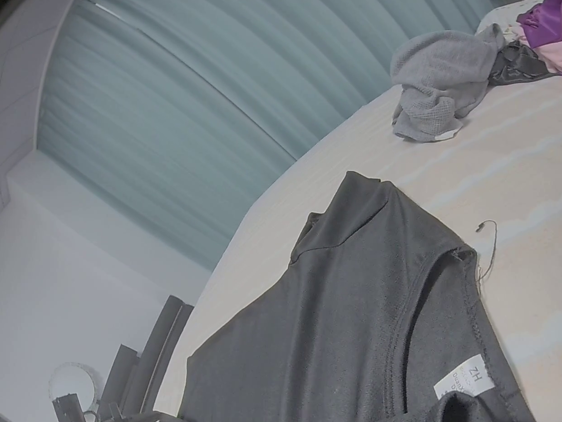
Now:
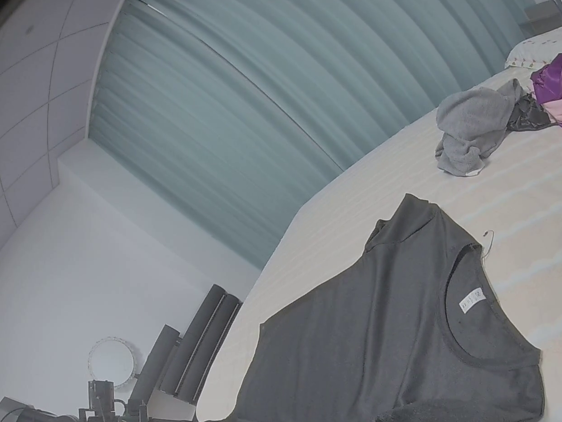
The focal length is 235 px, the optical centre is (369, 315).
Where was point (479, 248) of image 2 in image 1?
[470, 257]
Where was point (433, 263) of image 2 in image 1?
[384, 286]
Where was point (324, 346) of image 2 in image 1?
[235, 415]
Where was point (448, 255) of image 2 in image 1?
[411, 269]
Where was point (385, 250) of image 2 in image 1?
[313, 259]
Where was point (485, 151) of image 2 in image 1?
[462, 108]
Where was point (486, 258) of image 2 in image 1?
[486, 277]
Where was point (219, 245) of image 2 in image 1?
[174, 251]
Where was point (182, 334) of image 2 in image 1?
[139, 352]
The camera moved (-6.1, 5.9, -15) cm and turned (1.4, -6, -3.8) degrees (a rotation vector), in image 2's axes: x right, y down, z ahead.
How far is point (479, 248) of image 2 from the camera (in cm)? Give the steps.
Match in image 1: (470, 257)
Lens distortion: too large to triangulate
Depth by eye: about 29.3 cm
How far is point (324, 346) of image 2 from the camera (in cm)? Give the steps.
Match in image 1: (235, 415)
Lens distortion: too large to triangulate
Depth by eye: about 40.3 cm
